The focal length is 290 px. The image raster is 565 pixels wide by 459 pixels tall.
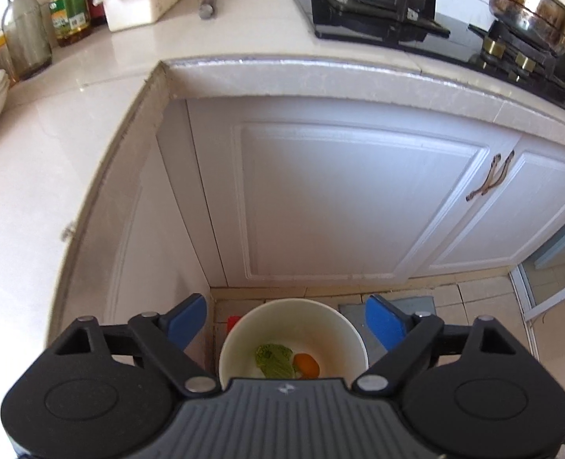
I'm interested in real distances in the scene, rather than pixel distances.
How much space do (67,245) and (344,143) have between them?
0.395 metres

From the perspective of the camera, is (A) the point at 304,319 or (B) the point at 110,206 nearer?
(B) the point at 110,206

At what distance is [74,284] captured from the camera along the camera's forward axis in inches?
5.15

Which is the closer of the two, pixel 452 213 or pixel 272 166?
pixel 272 166

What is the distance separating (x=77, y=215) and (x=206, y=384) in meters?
0.141

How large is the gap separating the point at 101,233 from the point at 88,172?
0.043 meters

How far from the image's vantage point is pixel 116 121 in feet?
0.632

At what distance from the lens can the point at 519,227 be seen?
70.3 cm

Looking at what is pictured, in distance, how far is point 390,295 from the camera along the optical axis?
1005 millimetres

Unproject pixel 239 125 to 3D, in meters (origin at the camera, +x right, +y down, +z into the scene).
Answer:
(-0.062, -0.149, 0.399)

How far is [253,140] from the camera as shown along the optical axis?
425mm

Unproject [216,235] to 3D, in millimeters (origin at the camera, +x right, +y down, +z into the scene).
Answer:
(-149, 13, 646)

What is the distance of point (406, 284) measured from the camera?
37.89 inches

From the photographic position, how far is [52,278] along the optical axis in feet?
0.393

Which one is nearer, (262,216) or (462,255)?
(262,216)

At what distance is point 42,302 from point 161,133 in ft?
1.125

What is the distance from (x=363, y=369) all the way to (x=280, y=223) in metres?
0.334

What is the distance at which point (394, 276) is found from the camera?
88.5 centimetres

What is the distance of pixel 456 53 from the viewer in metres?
0.328

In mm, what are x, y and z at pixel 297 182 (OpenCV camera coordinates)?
(25, -82, 507)

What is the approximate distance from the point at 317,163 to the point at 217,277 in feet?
1.640

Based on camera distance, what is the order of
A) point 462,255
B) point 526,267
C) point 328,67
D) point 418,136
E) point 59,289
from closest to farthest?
1. point 59,289
2. point 328,67
3. point 418,136
4. point 462,255
5. point 526,267

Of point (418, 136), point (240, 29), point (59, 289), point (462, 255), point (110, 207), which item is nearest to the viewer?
point (59, 289)
